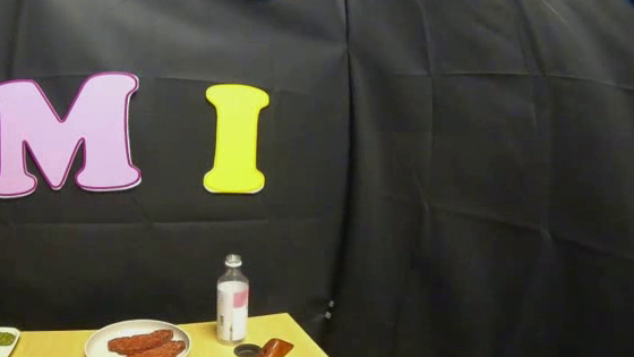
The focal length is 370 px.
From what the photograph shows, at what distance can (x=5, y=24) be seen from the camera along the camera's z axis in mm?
549

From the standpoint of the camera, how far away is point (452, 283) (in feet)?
2.700

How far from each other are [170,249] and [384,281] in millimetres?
575

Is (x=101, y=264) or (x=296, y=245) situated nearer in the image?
(x=101, y=264)

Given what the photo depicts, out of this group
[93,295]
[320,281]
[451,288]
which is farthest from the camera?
[320,281]

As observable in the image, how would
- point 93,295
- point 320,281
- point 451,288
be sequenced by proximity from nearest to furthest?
1. point 93,295
2. point 451,288
3. point 320,281

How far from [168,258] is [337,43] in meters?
0.890

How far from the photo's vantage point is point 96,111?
68.8 cm

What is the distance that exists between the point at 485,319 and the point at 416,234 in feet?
0.996

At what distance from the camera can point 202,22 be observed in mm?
843

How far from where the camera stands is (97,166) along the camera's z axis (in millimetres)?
688

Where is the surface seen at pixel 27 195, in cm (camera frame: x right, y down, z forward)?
(-60.6, 1.8, 59.3)

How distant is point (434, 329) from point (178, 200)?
0.738m

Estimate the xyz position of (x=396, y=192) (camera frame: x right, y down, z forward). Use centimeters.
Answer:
(21.9, 3.3, 96.9)

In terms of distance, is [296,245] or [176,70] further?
[296,245]

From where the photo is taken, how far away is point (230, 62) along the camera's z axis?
88.2 cm

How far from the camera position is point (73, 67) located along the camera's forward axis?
654mm

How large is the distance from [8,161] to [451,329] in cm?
112.9

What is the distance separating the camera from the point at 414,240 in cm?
91.3

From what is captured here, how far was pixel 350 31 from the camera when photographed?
1.111m

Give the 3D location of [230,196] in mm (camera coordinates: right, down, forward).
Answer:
(-211, 50, 869)

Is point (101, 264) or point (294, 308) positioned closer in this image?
point (101, 264)

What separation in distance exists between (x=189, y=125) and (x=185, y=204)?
8.50 inches
